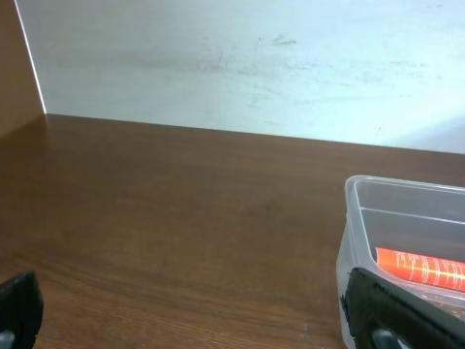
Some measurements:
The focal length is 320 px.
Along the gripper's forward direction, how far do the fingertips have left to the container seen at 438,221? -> About 6.6 inches along the axis.
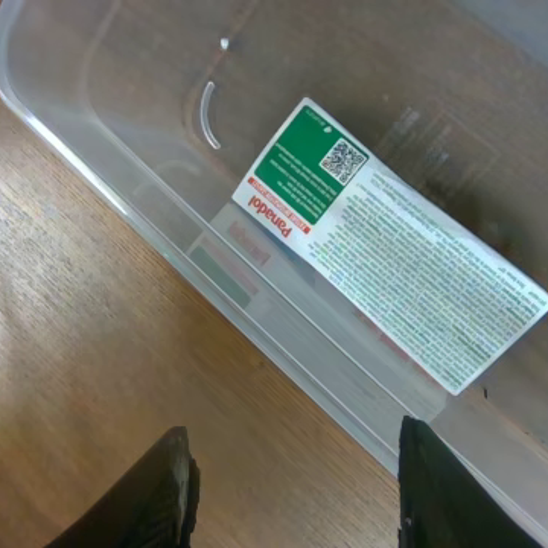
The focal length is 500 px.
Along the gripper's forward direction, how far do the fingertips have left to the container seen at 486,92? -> About 5.7 inches along the axis.
